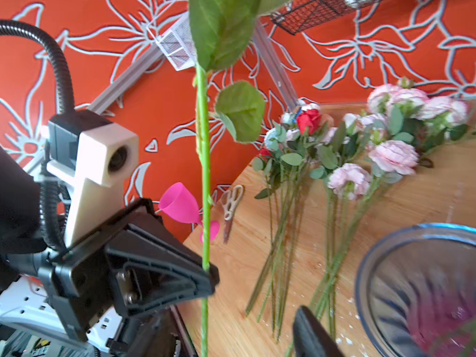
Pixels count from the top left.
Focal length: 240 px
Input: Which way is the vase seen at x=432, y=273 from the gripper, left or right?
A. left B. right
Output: B
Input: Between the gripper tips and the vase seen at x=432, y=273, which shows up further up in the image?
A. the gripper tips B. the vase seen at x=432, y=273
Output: B
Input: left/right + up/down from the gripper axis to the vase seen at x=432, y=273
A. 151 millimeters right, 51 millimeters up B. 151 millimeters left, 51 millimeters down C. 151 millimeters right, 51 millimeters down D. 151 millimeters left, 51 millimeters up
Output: C
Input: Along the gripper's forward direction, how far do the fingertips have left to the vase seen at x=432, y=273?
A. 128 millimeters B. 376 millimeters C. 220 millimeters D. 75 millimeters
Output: D
